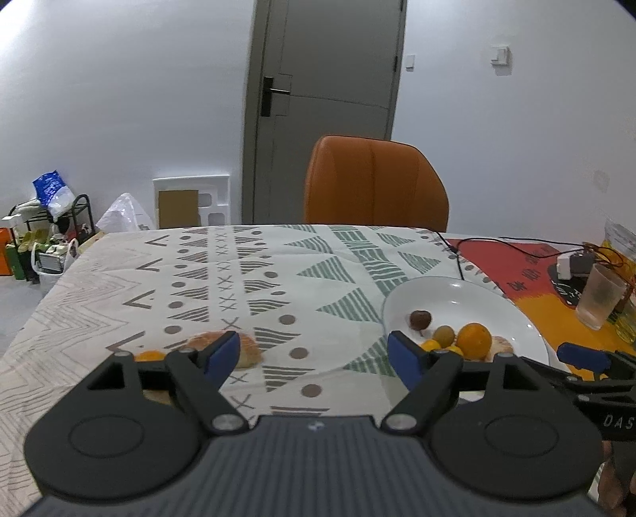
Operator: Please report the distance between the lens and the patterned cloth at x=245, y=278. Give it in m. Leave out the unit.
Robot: 0.379
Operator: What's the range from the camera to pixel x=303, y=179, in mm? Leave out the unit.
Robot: 1698
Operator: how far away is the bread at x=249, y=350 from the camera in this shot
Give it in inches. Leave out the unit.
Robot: 10.3
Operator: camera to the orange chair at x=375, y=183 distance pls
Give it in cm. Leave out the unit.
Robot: 83.6
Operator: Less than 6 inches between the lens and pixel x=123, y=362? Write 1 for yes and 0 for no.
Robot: 1
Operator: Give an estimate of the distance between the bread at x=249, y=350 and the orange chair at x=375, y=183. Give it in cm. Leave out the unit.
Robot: 69.9
